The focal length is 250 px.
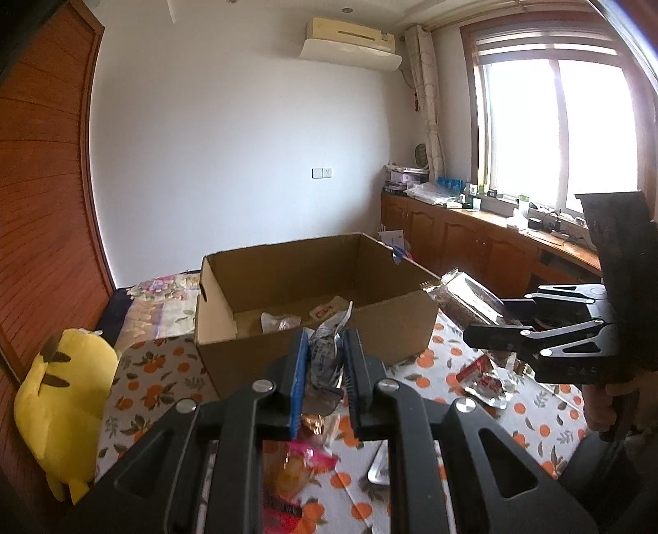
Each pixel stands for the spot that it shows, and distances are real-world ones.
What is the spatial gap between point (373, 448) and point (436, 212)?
1.728 metres

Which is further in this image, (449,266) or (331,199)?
(331,199)

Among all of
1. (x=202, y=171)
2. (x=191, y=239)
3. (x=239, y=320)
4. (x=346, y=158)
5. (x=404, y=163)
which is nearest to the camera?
(x=239, y=320)

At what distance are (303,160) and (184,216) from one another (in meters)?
1.043

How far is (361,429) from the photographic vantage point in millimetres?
63

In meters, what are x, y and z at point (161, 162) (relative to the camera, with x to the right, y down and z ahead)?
(-1.238, -0.822, 1.455)

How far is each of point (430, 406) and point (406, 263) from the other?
333 mm

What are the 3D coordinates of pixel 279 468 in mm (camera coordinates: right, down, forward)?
(-44, 181, 179)

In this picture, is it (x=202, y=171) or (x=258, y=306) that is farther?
(x=202, y=171)

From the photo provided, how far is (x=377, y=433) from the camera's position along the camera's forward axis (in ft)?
0.210

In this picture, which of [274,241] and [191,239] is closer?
[191,239]

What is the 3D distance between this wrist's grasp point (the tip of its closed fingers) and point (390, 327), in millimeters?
176

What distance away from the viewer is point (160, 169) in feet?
4.833

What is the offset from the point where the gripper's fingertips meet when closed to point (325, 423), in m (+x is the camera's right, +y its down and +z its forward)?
(-0.001, 0.129, 0.109)

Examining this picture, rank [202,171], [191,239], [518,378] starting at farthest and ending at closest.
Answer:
1. [191,239]
2. [202,171]
3. [518,378]

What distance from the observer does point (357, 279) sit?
20.62 inches

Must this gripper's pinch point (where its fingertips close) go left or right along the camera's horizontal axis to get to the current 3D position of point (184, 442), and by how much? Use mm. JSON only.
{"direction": "left", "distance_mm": 37}

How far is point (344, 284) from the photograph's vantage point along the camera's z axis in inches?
20.35

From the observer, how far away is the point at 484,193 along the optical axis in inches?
62.62

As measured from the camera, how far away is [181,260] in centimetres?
181.3

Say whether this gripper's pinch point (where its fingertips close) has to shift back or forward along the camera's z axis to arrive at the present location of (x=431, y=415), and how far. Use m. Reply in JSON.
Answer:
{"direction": "back", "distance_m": 0.066}

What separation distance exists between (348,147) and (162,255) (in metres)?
1.802

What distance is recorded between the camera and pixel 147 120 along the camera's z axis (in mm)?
1262

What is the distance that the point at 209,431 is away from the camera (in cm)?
5.9

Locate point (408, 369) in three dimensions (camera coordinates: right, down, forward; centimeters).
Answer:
(11.6, 13.7, 32.5)

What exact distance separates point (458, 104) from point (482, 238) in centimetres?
118.7

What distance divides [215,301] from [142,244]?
1.866 metres
